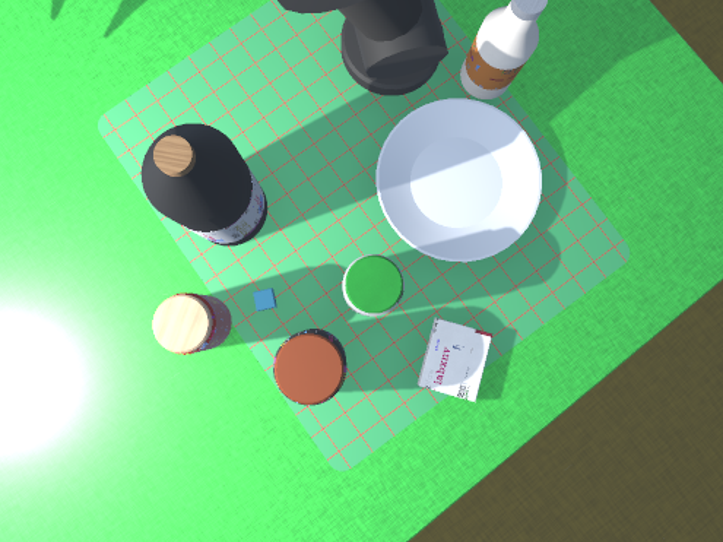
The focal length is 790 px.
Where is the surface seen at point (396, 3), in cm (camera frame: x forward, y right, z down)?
(72.0, 3.2, -24.8)

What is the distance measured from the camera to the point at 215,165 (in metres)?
0.649

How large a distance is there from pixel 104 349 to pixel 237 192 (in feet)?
1.074

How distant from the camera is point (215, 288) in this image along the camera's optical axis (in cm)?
90.9

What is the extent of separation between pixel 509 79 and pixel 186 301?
16.41 inches

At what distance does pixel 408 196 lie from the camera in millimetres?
913

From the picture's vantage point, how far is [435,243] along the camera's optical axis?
901 mm

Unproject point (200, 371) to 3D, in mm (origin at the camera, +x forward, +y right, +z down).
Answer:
(903, -181, 113)

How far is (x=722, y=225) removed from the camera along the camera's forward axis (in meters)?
0.926

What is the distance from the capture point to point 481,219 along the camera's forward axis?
91.6 centimetres

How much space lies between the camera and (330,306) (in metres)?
0.911

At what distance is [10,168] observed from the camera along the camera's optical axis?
2.989 ft

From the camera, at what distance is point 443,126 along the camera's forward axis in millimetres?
916

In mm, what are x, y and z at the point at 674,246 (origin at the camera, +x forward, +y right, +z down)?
(924, 360, -29)
